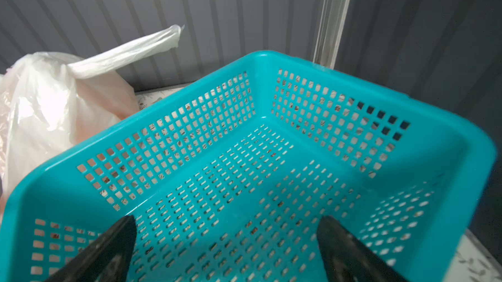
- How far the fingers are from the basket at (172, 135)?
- 176 millimetres from the fingertips.
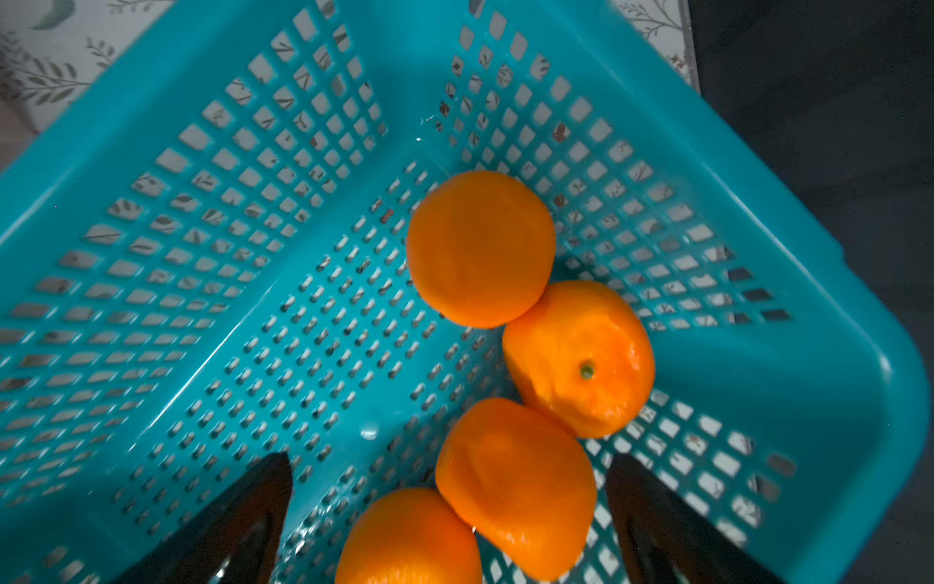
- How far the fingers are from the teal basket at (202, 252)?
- 132 millimetres from the fingertips.
